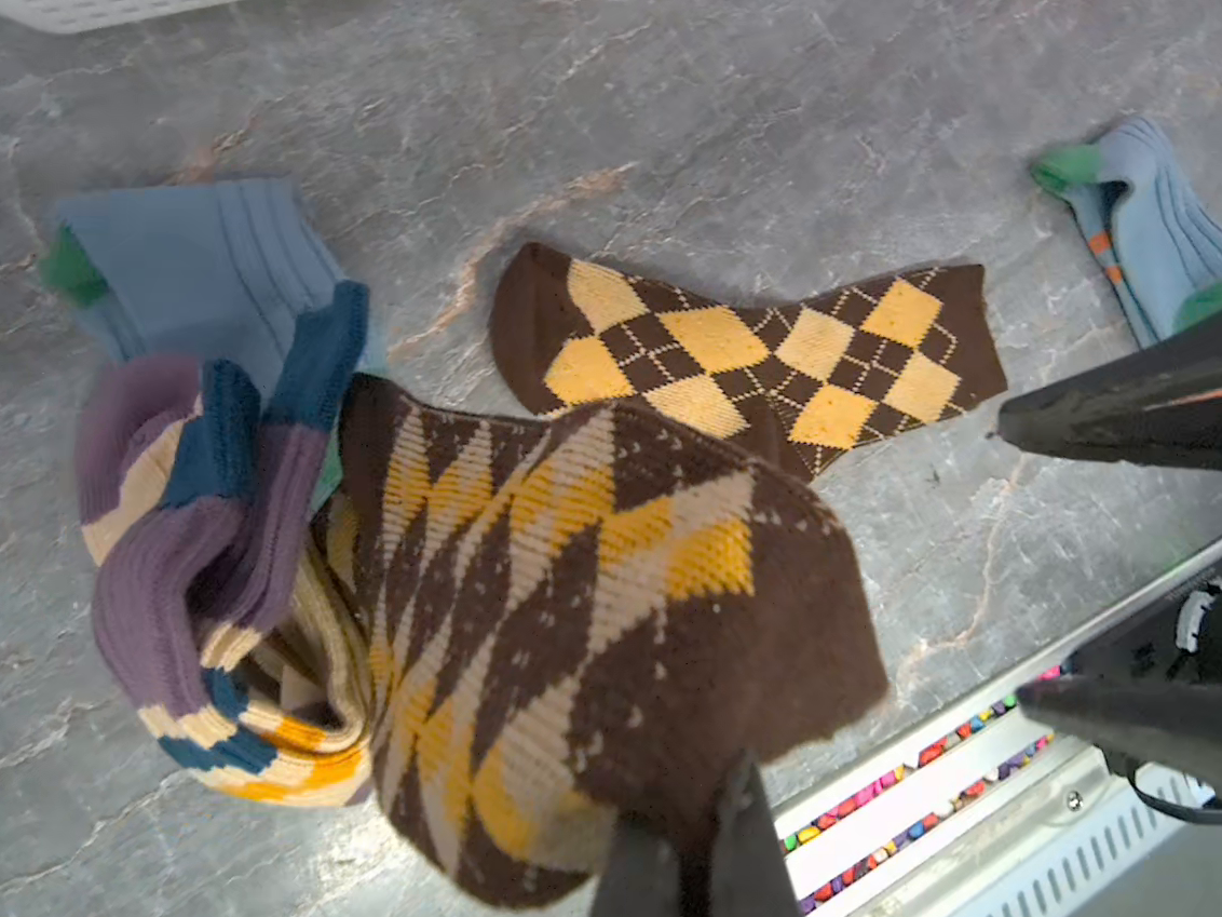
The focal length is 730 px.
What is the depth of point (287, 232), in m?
0.291
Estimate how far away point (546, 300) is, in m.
0.315
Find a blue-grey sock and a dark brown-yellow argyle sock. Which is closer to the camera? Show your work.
Blue-grey sock: at (198, 278), depth ≈ 27.5 cm
Dark brown-yellow argyle sock: at (589, 604), depth ≈ 8.6 cm
Depths: 8.6 < 27.5
Closer to the camera: dark brown-yellow argyle sock
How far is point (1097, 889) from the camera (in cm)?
40.5
